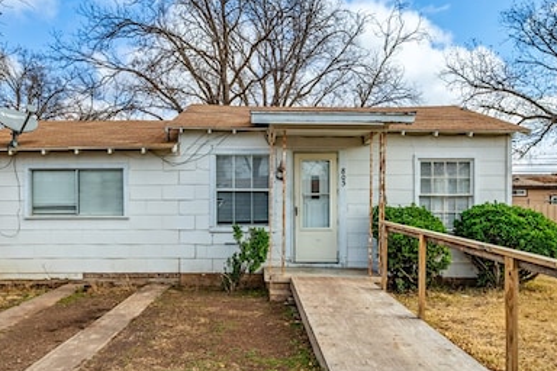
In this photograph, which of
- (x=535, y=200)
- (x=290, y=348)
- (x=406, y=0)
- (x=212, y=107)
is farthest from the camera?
(x=535, y=200)

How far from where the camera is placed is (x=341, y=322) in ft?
15.2

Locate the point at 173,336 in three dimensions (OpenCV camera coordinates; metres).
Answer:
(-1.21, 1.73, 4.73)

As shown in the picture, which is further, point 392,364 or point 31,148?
point 31,148

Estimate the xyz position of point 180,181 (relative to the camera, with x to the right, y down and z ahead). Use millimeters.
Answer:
(-1850, -52, 7955)

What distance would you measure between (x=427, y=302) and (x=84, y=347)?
194 inches

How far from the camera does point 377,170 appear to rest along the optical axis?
315 inches

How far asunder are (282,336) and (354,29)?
55.9 ft

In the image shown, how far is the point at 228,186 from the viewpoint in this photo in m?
7.96

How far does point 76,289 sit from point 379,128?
233 inches

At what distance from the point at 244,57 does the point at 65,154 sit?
42.2ft

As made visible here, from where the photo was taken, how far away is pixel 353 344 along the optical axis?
3.93 m

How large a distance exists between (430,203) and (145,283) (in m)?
5.51

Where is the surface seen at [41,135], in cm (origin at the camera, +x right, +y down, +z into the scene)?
(-488, -101, 861)

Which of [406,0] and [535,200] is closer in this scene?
[406,0]

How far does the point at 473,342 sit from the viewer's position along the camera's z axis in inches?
184

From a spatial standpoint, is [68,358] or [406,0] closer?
[68,358]

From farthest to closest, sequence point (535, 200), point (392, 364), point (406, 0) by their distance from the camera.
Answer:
point (535, 200)
point (406, 0)
point (392, 364)

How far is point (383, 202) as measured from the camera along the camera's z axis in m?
7.01

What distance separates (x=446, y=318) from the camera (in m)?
5.76

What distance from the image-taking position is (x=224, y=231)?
7878mm

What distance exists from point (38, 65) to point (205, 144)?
56.5 feet

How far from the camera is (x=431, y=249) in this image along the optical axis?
7201 millimetres
